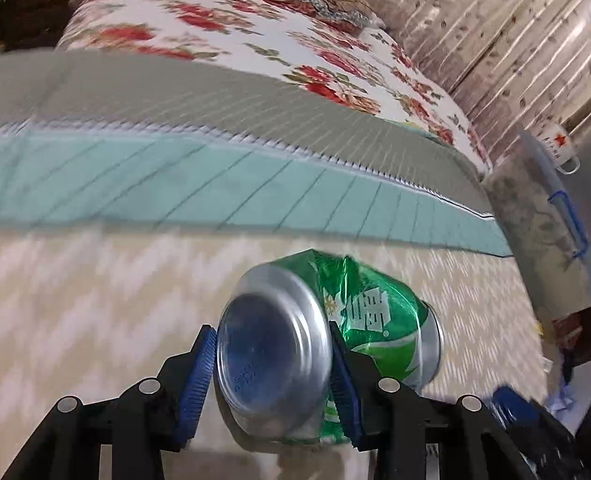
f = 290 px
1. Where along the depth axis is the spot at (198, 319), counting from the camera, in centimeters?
about 12.5 centimeters
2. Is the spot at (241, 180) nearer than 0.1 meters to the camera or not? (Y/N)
N
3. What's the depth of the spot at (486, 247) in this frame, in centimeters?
about 37.9 centimeters
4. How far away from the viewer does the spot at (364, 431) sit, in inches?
about 2.3 inches
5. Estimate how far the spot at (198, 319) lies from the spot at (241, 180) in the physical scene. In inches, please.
about 3.9 inches
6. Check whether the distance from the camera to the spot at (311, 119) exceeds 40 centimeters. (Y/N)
N
